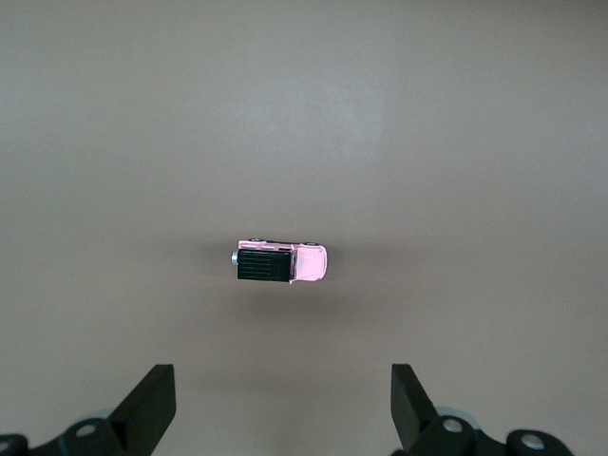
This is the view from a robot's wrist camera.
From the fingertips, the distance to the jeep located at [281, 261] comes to 327 millimeters.
